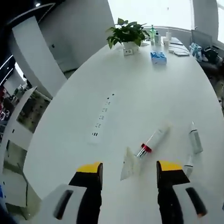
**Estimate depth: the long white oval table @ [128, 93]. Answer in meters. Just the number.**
0.490

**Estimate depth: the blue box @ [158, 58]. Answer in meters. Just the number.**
0.547

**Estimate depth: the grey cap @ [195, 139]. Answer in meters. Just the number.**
0.232

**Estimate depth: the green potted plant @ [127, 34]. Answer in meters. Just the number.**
0.628

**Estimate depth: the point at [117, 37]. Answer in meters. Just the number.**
0.691

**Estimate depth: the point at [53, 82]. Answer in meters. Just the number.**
2.118

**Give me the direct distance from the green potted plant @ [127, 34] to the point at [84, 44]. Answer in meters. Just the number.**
2.068

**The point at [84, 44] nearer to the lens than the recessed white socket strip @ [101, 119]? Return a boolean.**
false

